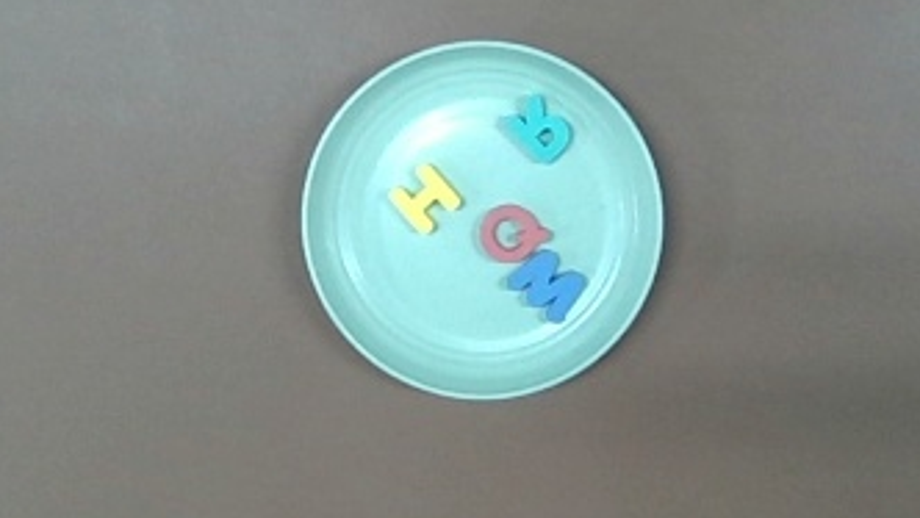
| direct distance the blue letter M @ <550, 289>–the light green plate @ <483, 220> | 0.055 metres. |
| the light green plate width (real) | 0.198 metres. |
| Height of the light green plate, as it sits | 0.020 metres. |
